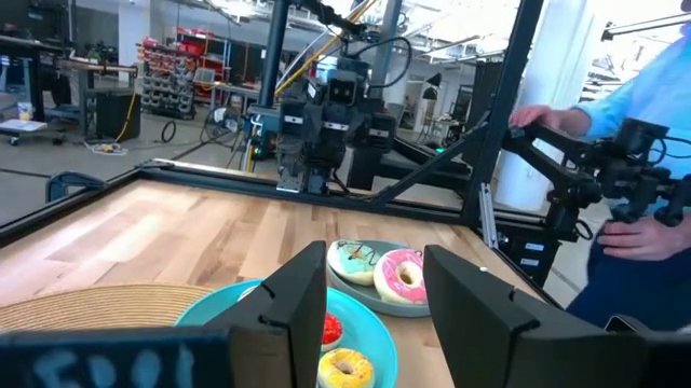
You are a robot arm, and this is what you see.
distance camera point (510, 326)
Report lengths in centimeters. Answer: About 6 cm.
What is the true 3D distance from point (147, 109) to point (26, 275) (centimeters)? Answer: About 407 cm.
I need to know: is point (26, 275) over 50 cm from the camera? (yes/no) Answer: No.
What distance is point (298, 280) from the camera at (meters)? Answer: About 0.08 m.
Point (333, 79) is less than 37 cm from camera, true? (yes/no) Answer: No.
